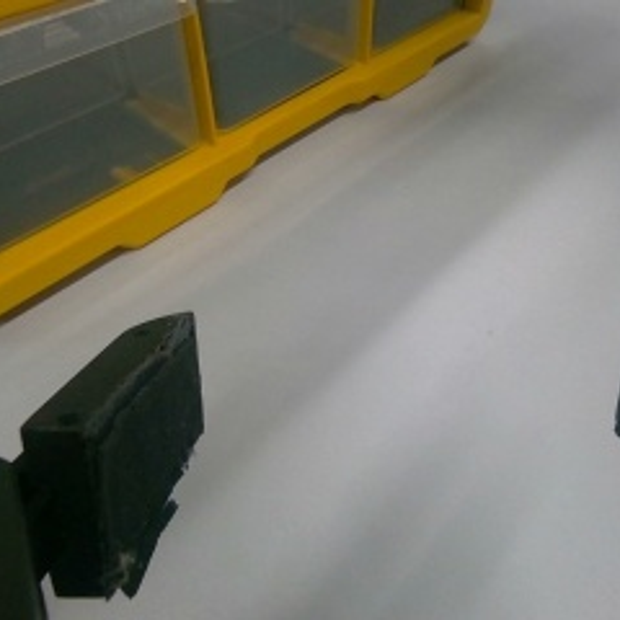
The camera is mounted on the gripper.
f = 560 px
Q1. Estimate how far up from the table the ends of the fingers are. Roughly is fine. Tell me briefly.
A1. The tool tip's height over the table is 0.10 metres.

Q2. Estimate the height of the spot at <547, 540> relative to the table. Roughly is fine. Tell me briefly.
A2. Measured up from the table, the spot at <547, 540> is at 0.00 metres.

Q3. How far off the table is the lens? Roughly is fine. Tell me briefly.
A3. The camera is 0.20 metres above the table.

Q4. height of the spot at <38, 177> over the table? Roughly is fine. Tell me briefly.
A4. Relative to the table, the height of the spot at <38, 177> is 0.05 metres.

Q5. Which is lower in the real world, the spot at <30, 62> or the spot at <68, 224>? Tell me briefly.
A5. The one that's lower is the spot at <68, 224>.

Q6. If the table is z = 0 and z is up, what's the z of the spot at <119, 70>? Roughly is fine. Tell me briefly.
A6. Relative to the table, the height of the spot at <119, 70> is 0.08 metres.

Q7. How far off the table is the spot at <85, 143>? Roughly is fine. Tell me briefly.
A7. Measured up from the table, the spot at <85, 143> is at 0.05 metres.

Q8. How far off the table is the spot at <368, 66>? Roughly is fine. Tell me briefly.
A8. Relative to the table, the height of the spot at <368, 66> is 0.02 metres.

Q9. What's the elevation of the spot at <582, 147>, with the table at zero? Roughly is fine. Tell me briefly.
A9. The spot at <582, 147> is 0.00 metres above the table.

